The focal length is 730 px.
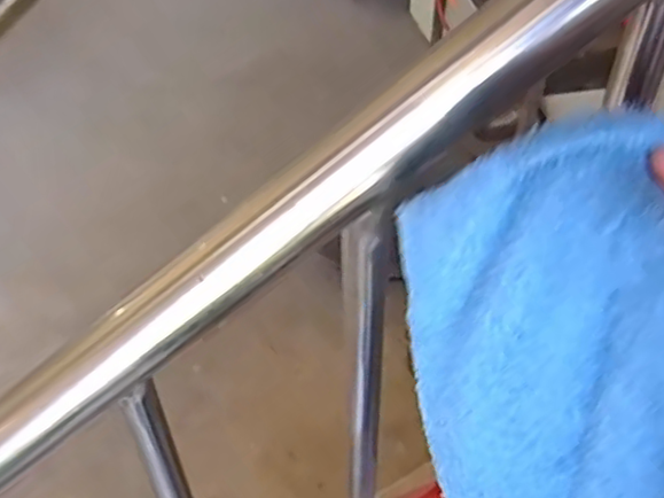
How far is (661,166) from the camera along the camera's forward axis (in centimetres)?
22.1

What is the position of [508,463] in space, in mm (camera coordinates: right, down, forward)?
(65, 79, 258)

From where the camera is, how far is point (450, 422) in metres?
0.272

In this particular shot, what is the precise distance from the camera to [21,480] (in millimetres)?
1567

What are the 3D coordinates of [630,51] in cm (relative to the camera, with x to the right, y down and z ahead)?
(12.0, -7.9, 28.7)

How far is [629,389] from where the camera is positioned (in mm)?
207

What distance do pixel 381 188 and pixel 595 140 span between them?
108mm

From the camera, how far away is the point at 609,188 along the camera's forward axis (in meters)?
0.206

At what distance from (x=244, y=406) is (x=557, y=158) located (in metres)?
1.625

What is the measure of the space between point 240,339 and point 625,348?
1.646 m

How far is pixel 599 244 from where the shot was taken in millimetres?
206

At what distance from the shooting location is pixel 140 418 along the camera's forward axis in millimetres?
372

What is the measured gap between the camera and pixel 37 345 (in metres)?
1.933

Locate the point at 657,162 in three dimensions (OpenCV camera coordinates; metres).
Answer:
(0.102, -0.027, 0.221)

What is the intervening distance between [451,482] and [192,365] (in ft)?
5.446

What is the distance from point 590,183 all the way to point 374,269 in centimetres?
14.1

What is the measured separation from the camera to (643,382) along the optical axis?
0.205m

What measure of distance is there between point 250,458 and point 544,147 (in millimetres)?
1606
